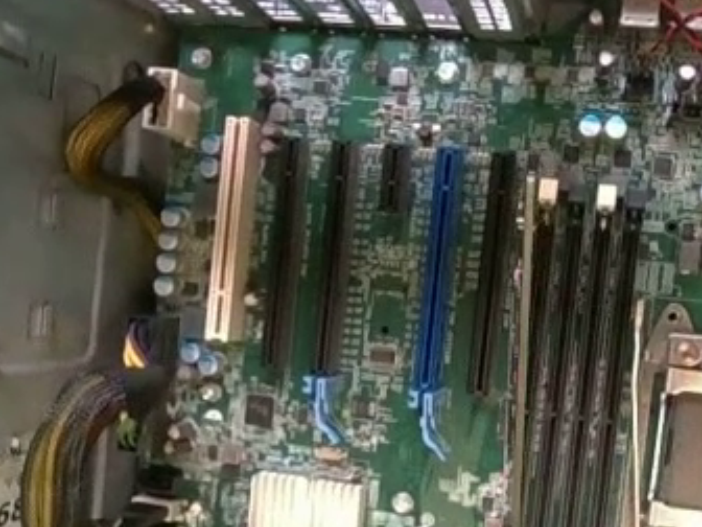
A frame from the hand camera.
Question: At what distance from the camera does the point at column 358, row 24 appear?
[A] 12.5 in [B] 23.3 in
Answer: A

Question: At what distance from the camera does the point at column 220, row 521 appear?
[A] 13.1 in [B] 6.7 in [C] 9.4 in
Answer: A

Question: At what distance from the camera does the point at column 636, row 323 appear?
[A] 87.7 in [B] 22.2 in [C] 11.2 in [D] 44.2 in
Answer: C

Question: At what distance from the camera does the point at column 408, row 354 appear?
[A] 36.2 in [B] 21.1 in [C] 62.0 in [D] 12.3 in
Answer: D

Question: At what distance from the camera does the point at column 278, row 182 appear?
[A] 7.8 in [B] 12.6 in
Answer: B

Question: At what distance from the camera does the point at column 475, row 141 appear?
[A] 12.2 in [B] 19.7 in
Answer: A

